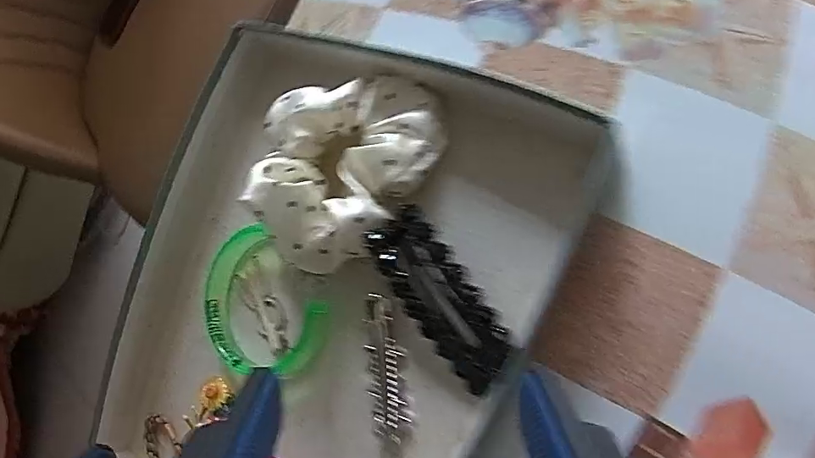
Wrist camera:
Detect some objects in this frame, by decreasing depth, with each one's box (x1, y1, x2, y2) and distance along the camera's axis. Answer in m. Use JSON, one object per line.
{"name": "green plastic bracelet", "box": [204, 223, 330, 377], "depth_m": 0.266}
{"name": "silver hair clip", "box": [237, 260, 291, 357], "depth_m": 0.264}
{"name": "silver hair clip", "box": [365, 294, 413, 454], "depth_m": 0.219}
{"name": "white scrunchie", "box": [241, 75, 447, 274], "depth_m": 0.212}
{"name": "black hair clip", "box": [365, 205, 511, 396], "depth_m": 0.204}

